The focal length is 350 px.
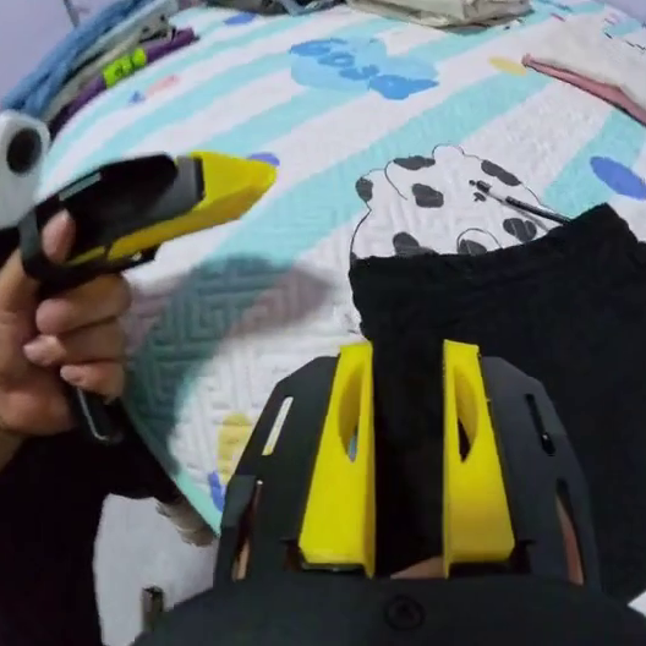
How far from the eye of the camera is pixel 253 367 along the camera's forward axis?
224 millimetres

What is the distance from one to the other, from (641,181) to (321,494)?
1.472 ft

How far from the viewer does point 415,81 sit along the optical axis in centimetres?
37.6

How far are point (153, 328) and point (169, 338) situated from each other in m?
0.018

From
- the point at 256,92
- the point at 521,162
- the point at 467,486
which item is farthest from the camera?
the point at 256,92

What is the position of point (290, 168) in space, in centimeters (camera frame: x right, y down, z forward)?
(-3.4, -14.0, 30.5)

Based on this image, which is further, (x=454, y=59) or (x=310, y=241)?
(x=454, y=59)

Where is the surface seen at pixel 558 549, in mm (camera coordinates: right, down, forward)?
(42, 43, 46)

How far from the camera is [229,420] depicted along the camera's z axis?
21.4 cm

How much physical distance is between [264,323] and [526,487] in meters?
0.196

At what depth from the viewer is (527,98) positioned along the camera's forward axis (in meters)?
0.345

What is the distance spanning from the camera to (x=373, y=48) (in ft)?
1.438

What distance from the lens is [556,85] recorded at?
36.1cm

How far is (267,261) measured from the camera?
258mm

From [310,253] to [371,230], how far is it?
50mm

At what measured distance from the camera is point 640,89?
0.301 metres

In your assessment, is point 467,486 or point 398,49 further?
point 398,49

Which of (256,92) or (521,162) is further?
(256,92)

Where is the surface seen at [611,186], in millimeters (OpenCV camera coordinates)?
(289, -153, 264)

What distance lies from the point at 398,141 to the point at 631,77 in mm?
434

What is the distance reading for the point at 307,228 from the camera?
0.878 ft

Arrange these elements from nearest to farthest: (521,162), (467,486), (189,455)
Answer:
(467,486)
(189,455)
(521,162)

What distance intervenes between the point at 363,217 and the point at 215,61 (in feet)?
1.400
